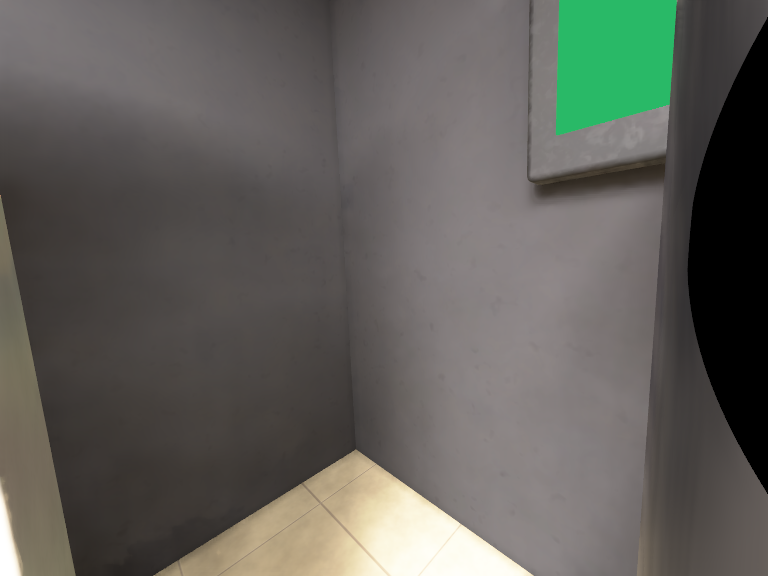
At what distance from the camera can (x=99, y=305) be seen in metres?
1.096

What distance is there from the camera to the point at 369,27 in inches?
58.15

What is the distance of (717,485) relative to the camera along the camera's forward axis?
0.043 ft

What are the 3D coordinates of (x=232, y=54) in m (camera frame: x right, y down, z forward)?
(-0.683, -1.052, 1.350)

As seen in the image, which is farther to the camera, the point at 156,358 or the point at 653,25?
the point at 156,358

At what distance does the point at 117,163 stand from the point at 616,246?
5.637ft

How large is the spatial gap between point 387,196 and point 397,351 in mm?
812

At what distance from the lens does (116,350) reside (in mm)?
1136

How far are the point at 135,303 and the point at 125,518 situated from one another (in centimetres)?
85.2

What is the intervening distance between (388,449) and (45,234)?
1.781 metres

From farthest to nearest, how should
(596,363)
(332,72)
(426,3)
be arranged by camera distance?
(332,72) > (426,3) > (596,363)

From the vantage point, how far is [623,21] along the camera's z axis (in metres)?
0.725

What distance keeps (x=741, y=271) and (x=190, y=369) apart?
1592 millimetres

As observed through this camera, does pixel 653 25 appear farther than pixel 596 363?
No

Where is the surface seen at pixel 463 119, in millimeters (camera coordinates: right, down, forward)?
(313, -664, 1180)

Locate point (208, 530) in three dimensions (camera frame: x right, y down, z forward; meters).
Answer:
(-0.819, 1.131, 1.398)

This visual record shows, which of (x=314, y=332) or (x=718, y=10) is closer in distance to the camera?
(x=718, y=10)

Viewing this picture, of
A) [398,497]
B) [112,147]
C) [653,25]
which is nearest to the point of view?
[653,25]

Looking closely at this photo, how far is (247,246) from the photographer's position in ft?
4.738

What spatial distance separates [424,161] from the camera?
1.336 m

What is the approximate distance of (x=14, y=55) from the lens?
929 millimetres

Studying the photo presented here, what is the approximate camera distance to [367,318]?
69.09 inches

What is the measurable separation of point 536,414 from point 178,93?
1.890 metres
